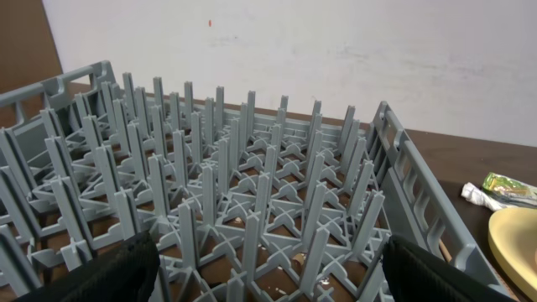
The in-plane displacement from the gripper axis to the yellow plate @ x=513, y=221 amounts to 32 cm to the right and 16 cm down.
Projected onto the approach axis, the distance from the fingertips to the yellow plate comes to 21 cm.
